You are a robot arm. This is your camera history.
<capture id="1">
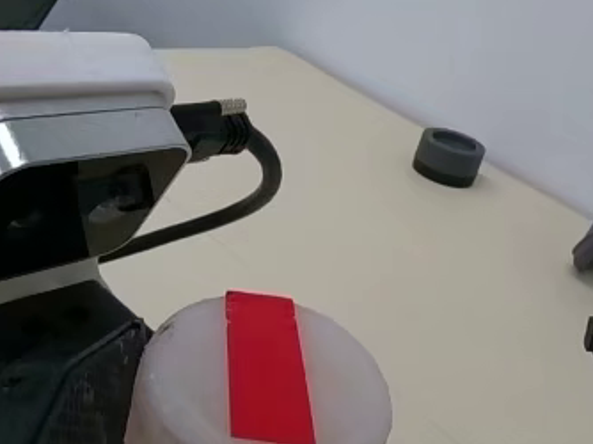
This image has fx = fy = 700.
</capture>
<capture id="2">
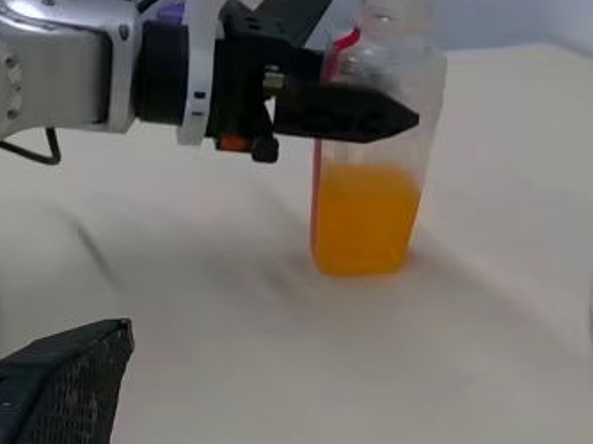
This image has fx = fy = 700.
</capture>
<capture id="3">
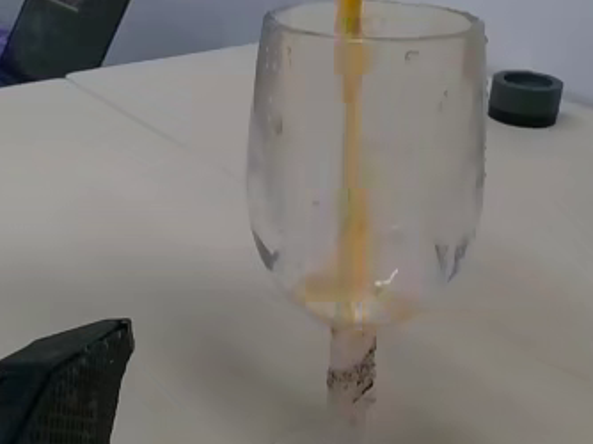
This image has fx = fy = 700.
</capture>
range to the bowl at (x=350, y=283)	197 millimetres
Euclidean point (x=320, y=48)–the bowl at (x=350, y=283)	65 millimetres
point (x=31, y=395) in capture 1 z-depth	72 millimetres
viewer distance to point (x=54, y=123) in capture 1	121 millimetres
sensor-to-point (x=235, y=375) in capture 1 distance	108 millimetres
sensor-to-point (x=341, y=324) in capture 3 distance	206 millimetres
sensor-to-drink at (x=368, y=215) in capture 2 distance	389 millimetres
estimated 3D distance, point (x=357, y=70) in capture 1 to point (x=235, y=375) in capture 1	788 millimetres
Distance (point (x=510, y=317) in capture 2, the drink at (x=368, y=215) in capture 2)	95 millimetres
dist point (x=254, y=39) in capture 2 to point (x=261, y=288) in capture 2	130 millimetres
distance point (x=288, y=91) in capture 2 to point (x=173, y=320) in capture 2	126 millimetres
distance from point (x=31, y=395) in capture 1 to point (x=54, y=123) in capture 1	61 millimetres
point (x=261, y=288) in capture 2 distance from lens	383 millimetres
